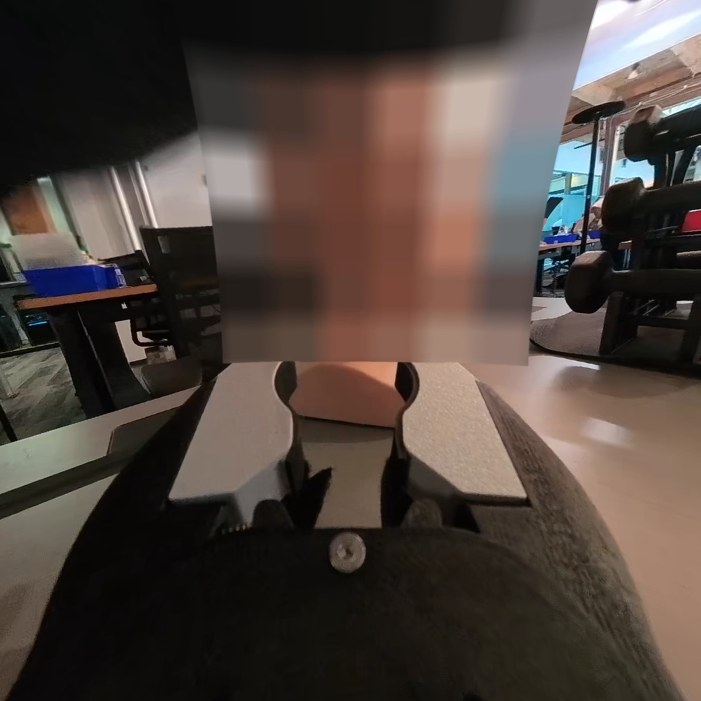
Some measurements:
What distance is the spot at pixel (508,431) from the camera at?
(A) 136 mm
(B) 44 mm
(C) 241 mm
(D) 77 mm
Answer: D
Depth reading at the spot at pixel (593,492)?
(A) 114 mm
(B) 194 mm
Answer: B
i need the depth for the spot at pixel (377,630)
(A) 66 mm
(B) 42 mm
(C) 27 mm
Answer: B
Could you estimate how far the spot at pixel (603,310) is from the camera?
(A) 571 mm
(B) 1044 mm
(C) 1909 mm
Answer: A
